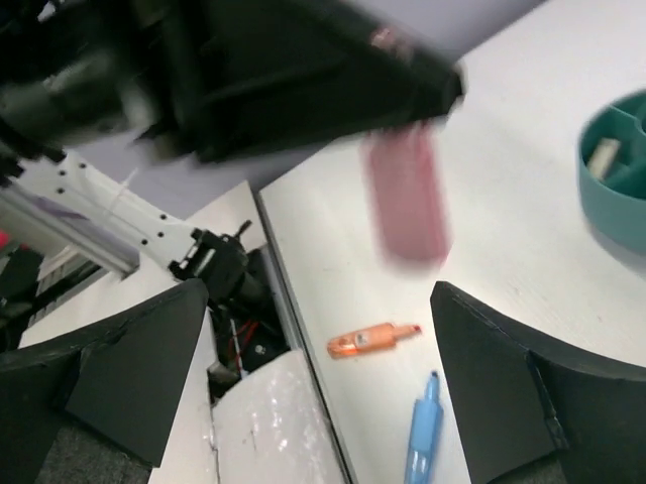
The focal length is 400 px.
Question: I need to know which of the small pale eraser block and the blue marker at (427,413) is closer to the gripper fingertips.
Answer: blue marker

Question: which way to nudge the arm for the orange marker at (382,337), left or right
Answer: right

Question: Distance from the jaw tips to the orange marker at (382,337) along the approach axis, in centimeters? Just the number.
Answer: 12.4

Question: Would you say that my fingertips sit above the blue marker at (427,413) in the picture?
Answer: yes

